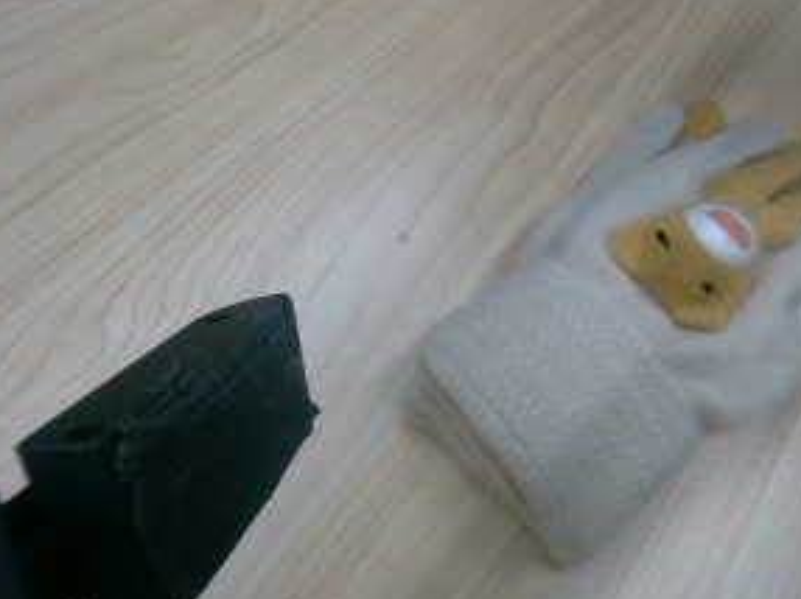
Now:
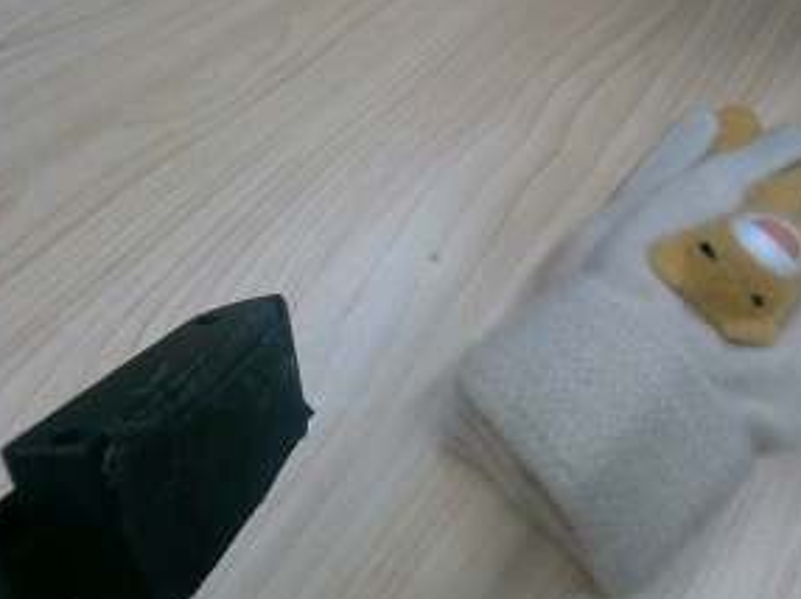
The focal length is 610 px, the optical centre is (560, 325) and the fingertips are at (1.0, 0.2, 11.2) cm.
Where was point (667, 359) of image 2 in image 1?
[620, 341]
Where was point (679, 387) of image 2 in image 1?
[630, 368]
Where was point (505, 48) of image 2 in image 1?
[479, 34]
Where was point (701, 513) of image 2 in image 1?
[648, 487]
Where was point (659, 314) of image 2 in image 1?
[615, 299]
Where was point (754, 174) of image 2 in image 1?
[714, 167]
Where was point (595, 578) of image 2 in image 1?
[547, 546]
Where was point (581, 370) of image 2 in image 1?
[538, 350]
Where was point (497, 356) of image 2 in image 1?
[458, 335]
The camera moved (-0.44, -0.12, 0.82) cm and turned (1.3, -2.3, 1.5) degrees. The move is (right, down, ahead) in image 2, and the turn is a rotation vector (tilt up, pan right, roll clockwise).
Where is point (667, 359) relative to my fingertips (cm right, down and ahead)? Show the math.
In image 1: (620, 341)
Lens distortion: small
Corrected for the turn = (620, 341) rotated by (-1.3, 2.3, -1.5) degrees = (645, 353)
Disparity in x = 645 - 667 = -22 px
Pixels from centre = 645 - 560 = 85 px
Depth = (focal length * move right - pixels from centre * move ahead) / disparity = (610 * (-0.44) - 85 * 0.82) / (-22) = (-268.4 - 69.7) / (-22) = -338.1 / (-22) = 15.4 cm
Right of the camera = (x - centre x) * depth / focal length = (667 - 560) * 15.4 / 610 = 2.7 cm
Down from the camera = (y - centre y) * depth / focal length = (359 - 325) * 15.4 / 610 = 0.9 cm
From the fingertips = (right, down, depth) - fingertips = (2.7, 0.9, 15.4) - (1.0, 0.2, 11.2) = (1.7, 0.7, 4.2) cm
Would the fingertips close on that exact spot? no
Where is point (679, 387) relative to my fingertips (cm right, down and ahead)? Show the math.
In image 1: (630, 368)
Lens distortion: small
Corrected for the turn = (630, 368) rotated by (-1.3, 2.3, -1.5) degrees = (656, 380)
Disparity in x = 656 - 679 = -23 px
Pixels from centre = 656 - 560 = 96 px
Depth = (focal length * move right - pixels from centre * move ahead) / disparity = (610 * (-0.44) - 96 * 0.82) / (-23) = (-268.4 - 78.72) / (-23) = -347.12 / (-23) = 15.1 cm
Right of the camera = (x - centre x) * depth / focal length = (679 - 560) * 15.1 / 610 = 2.9 cm
Down from the camera = (y - centre y) * depth / focal length = (387 - 325) * 15.1 / 610 = 1.5 cm
From the fingertips = (right, down, depth) - fingertips = (2.9, 1.5, 15.1) - (1.0, 0.2, 11.2) = (1.9, 1.3, 3.9) cm
Would the fingertips close on that exact spot? no
